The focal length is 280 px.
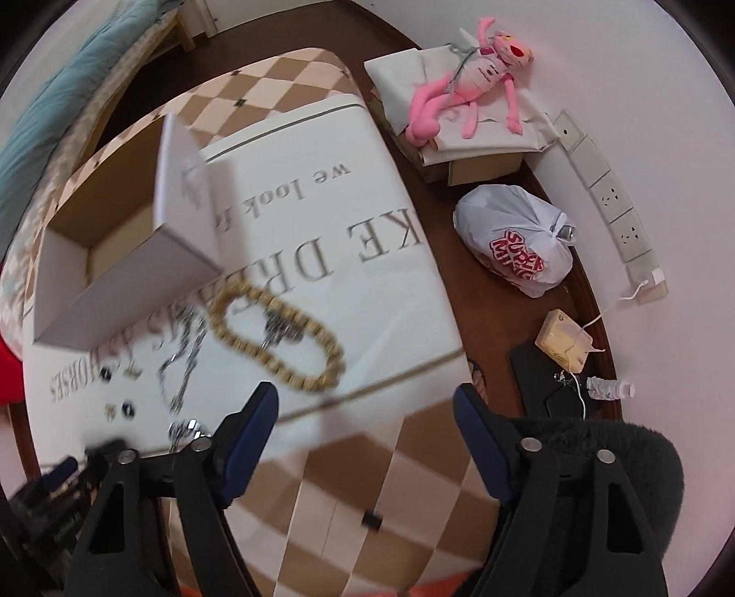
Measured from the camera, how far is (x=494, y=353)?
0.606m

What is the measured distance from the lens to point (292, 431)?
15.9cm

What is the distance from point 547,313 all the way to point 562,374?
15.7 cm

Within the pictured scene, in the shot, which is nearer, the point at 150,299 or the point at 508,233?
the point at 150,299

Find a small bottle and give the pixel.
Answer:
(611, 391)

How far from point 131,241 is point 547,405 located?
79.1 centimetres

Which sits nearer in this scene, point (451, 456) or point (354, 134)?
point (451, 456)

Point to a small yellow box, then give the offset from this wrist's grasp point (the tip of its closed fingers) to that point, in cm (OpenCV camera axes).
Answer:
(563, 340), offset (43.5, 2.6, 38.2)

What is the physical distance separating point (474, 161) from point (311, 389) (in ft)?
1.935

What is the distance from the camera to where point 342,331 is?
0.557 ft

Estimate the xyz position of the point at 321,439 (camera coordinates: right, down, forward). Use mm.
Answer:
(-26, 76, 158)

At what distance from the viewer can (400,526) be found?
14.4cm

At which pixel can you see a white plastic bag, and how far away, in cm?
(514,244), 47.3 cm

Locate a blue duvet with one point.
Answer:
[49,96]

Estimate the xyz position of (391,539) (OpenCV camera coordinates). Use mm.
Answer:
(17, 150, 142)

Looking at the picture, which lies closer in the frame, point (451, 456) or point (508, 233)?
point (451, 456)

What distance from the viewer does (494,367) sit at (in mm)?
600

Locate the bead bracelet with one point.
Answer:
(286, 374)

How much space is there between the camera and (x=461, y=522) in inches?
5.64

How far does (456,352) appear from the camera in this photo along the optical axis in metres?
0.167

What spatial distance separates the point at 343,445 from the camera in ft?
0.514

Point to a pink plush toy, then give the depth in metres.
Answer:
[463, 78], 0.465 metres

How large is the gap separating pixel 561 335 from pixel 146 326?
694 millimetres
